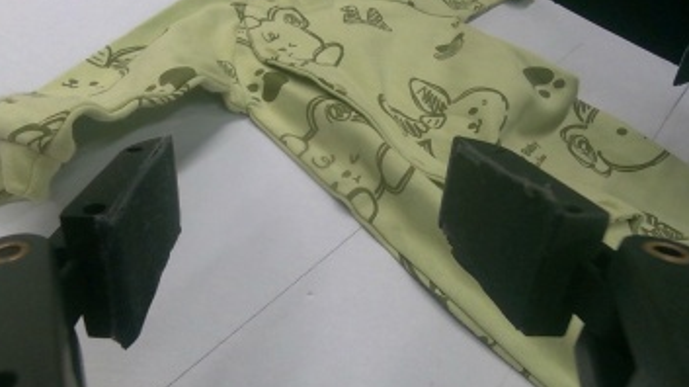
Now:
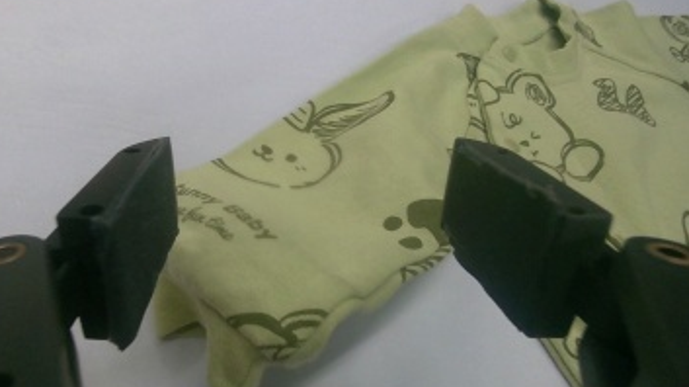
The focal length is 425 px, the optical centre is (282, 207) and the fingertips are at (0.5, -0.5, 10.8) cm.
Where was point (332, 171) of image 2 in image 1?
[123, 82]
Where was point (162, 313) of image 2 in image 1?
out of view
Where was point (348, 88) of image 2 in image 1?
[138, 34]
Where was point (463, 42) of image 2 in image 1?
out of view
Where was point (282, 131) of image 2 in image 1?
[86, 69]
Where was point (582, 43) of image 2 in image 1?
out of view
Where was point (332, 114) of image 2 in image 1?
[128, 53]
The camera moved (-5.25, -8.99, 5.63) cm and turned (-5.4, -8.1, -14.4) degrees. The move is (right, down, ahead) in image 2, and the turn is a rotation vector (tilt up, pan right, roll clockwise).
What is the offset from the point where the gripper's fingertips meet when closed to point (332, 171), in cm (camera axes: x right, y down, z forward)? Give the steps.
In image 1: (123, 82)
Lens distortion: small
With the camera's turn undone = (123, 82) rotated by (5.4, 8.1, 14.4) degrees = (224, 14)
Parallax in y = 14 - 171 = -157 px
Pixels from centre = 14 - 207 = -193 px
Depth = (focal length * move down - pixels from centre * move ahead) / parallax = (425 * (-8.99) - (-193) * 5.63) / (-157) = (-3820.75 - (-1086.59)) / (-157) = -2734.16 / (-157) = 17.4 cm
Right of the camera = (x - centre x) * depth / focal length = (332 - 282) * 17.4 / 425 = 2.0 cm
Down from the camera = (y - centre y) * depth / focal length = (171 - 207) * 17.4 / 425 = -1.5 cm
From the fingertips = (right, down, depth) - fingertips = (2.0, -1.5, 17.4) - (0.5, -0.5, 10.8) = (1.5, -1.0, 6.6) cm
If I closed now, would that point be between the fingertips? no
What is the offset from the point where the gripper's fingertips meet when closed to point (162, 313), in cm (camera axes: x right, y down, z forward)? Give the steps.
In image 1: out of view, so can't triangulate
Estimated depth: about 14.1 cm
Right of the camera = (x - centre x) * depth / focal length = (162 - 282) * 14.1 / 425 = -4.0 cm
Down from the camera = (y - centre y) * depth / focal length = (313 - 207) * 14.1 / 425 = 3.5 cm
From the fingertips = (right, down, depth) - fingertips = (-4.0, 3.5, 14.1) - (0.5, -0.5, 10.8) = (-4.5, 4.0, 3.3) cm
If I closed now, would that point be between the fingertips? no
